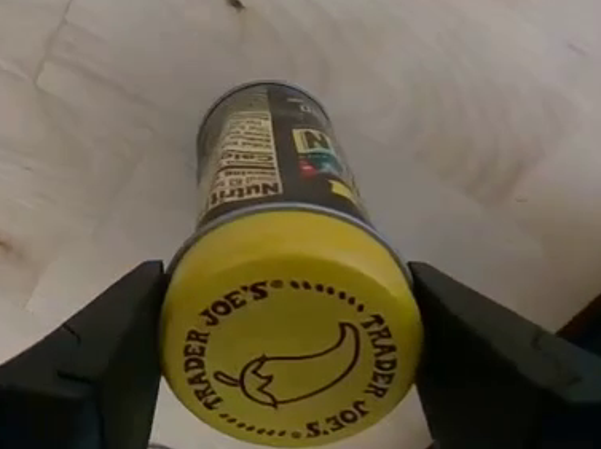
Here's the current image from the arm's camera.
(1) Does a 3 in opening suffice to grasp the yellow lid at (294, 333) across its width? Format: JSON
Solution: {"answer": true}
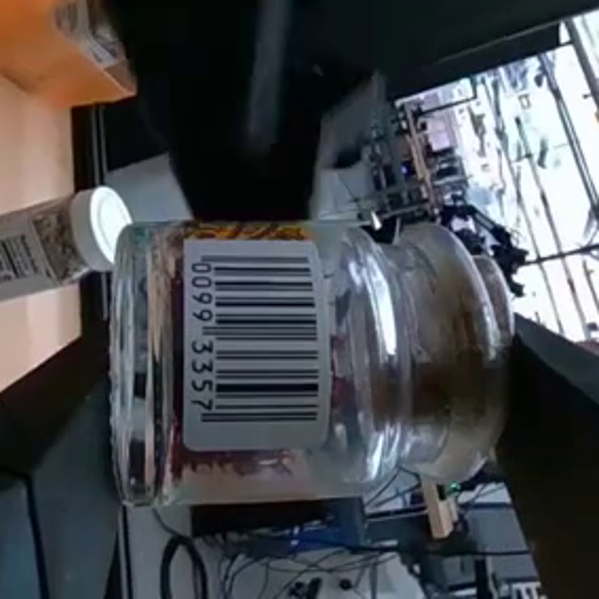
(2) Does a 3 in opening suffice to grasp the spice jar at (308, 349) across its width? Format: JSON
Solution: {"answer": true}
